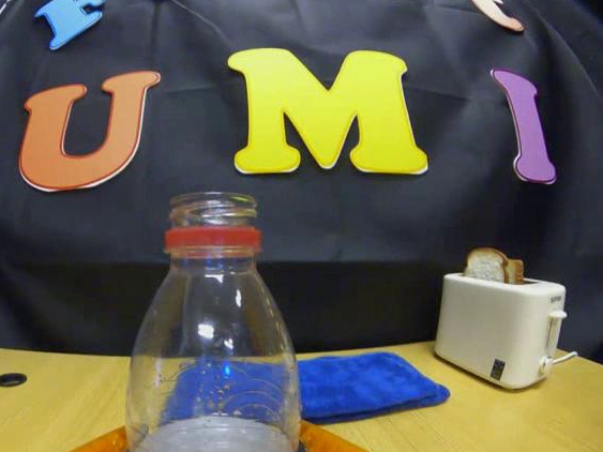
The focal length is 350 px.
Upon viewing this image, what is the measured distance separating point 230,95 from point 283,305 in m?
0.410

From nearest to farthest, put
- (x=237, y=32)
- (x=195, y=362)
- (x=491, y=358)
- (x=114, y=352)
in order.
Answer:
(x=195, y=362), (x=491, y=358), (x=114, y=352), (x=237, y=32)

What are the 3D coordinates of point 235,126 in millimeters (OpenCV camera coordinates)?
(-101, -189, 542)

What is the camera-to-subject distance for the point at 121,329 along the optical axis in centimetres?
47.9

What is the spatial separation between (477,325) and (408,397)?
182mm

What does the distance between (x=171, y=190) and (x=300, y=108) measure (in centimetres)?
26.6

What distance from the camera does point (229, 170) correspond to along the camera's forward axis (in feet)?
1.726

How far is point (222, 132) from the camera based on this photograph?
1.765 feet

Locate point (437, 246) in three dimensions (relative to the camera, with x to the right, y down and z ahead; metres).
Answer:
(0.242, 0.032, 0.574)

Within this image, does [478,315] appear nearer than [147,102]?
Yes

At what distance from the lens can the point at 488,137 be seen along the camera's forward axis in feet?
2.075

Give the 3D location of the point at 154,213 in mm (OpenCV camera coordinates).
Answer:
(-225, -27, 497)

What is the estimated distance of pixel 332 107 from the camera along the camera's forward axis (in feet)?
1.873

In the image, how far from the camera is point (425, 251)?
567 mm

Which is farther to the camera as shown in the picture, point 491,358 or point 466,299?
point 466,299

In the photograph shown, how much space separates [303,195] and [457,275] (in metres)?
0.288

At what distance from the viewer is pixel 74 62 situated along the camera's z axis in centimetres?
53.8

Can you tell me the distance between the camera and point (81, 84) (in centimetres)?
52.9

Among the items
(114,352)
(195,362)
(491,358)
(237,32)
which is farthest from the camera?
(237,32)

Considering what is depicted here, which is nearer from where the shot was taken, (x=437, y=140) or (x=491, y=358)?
(x=491, y=358)

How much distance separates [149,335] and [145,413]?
0.091 ft

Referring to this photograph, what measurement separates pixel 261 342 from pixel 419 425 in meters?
0.314

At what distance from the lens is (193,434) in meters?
0.074
